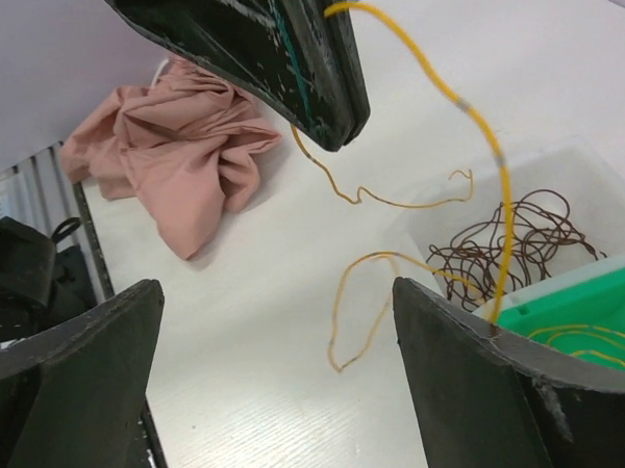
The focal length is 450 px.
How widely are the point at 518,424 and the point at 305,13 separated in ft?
0.318

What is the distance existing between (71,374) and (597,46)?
654 millimetres

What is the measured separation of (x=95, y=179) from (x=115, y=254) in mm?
136

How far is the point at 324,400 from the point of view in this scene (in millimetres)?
389

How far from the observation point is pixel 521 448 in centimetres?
7.2

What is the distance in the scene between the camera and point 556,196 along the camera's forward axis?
0.418 m

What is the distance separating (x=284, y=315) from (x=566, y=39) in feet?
1.571

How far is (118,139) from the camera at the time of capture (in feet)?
1.800

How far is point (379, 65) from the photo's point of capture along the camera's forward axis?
60.6 cm

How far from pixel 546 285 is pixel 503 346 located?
0.899ft

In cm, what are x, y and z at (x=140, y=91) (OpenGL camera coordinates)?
(-24.4, 20.2, -61.7)

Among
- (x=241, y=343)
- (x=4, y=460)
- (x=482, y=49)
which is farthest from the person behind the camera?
(x=482, y=49)

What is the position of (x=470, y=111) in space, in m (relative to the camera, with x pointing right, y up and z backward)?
(0.181, 0.141, -0.532)

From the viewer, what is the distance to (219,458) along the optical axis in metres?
0.378

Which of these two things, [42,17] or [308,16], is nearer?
[308,16]

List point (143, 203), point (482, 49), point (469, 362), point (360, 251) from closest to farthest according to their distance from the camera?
point (469, 362) < point (360, 251) < point (143, 203) < point (482, 49)

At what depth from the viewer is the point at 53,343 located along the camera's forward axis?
0.283ft

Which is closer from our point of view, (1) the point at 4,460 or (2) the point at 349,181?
(1) the point at 4,460

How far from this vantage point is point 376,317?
42.1 centimetres

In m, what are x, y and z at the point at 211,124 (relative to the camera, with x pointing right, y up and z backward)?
(-0.124, 0.135, -0.545)

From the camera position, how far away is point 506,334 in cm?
9.8

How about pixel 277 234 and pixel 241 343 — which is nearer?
pixel 241 343

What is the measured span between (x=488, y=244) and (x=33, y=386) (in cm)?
42.3
